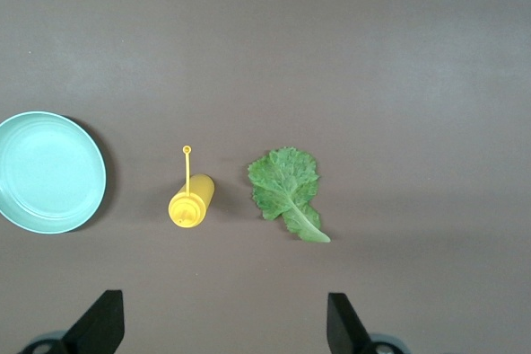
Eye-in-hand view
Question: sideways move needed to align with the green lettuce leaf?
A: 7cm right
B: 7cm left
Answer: A

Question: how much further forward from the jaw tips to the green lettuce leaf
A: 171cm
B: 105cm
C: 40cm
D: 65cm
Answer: C

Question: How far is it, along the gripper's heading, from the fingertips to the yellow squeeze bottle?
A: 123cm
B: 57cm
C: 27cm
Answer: C

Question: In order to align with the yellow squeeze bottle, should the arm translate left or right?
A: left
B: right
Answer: A

